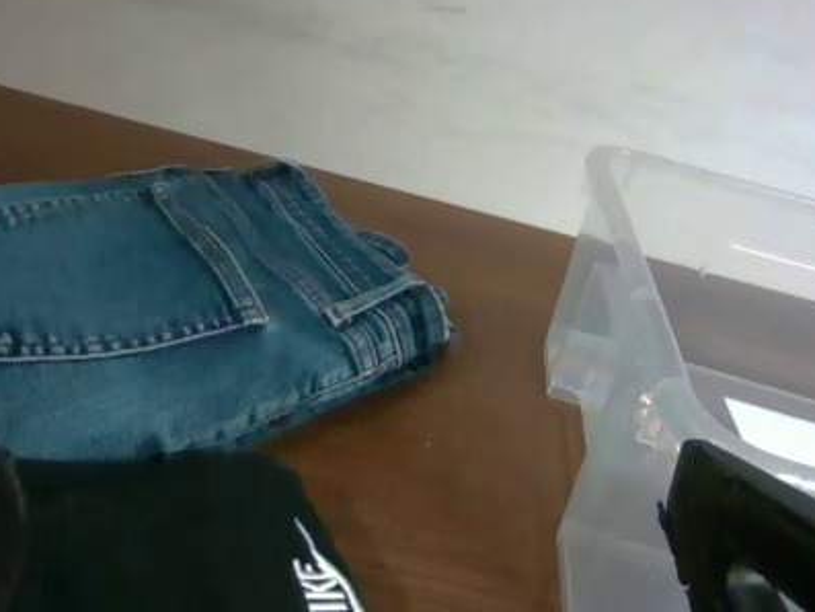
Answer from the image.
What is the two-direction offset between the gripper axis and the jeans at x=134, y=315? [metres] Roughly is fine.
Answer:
You'd move 0.10 m left and 0.09 m down.
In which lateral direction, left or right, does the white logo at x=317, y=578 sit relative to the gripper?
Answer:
Left for the white logo at x=317, y=578.
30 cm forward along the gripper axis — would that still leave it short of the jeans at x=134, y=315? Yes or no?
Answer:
no
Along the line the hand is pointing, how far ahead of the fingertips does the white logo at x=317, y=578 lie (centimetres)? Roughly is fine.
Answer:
9 cm along the approach axis.
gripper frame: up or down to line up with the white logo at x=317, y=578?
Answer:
Move down.
